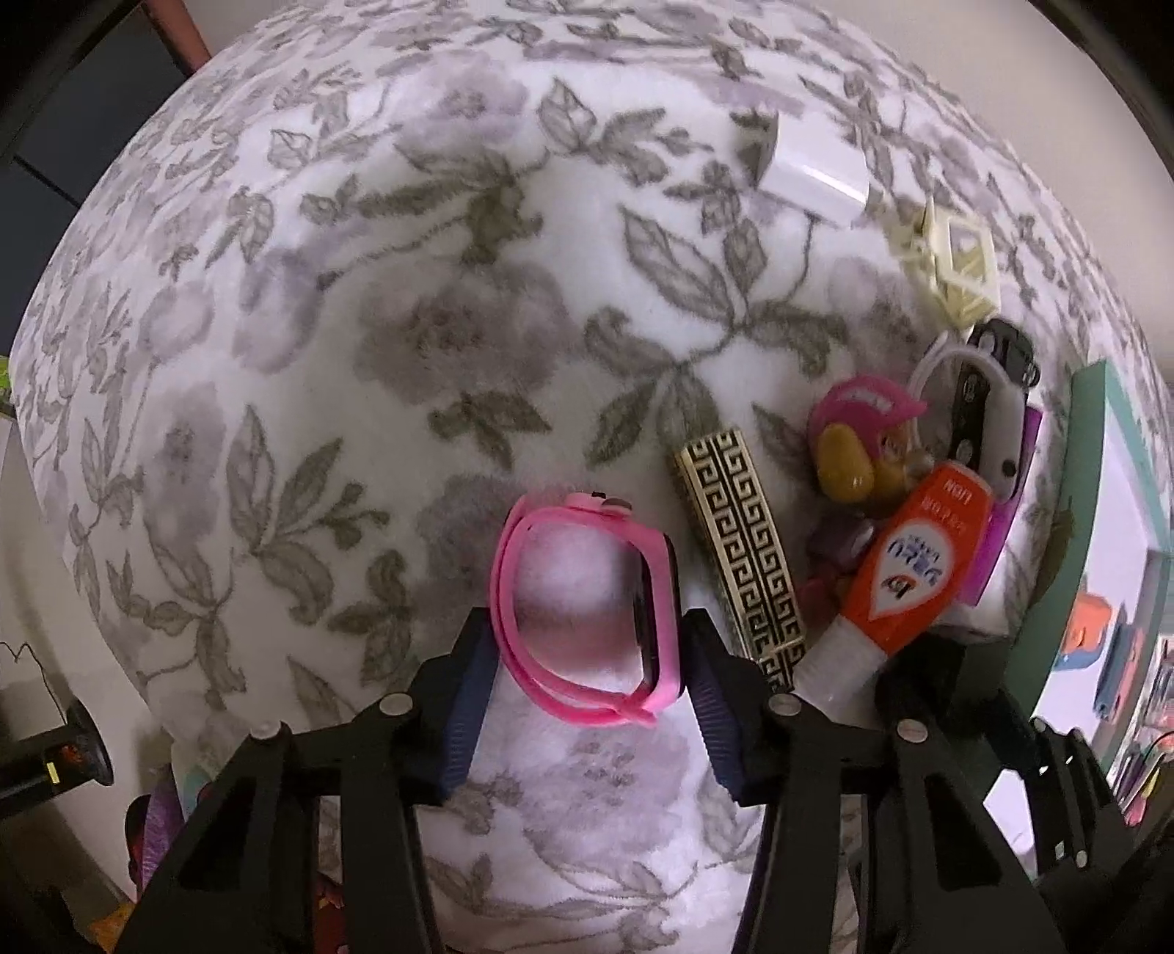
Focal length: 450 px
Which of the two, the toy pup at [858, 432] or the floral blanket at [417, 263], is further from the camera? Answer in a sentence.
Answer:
Comparing how far the toy pup at [858, 432] and the floral blanket at [417, 263] are from the camera, the farther is the floral blanket.
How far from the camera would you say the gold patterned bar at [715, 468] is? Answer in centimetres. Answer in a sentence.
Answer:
From where the picture was taken, the gold patterned bar at [715, 468] is about 12 cm away.
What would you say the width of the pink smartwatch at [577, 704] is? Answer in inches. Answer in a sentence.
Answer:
A grasp on the pink smartwatch at [577, 704] requires a jaw opening of about 2 in.
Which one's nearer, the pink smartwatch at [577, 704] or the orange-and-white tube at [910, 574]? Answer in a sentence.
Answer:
Between the pink smartwatch at [577, 704] and the orange-and-white tube at [910, 574], the one more in the foreground is the orange-and-white tube.
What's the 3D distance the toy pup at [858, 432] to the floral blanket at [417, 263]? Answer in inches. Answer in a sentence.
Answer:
The actual distance between the toy pup at [858, 432] and the floral blanket at [417, 263] is close to 6 in.
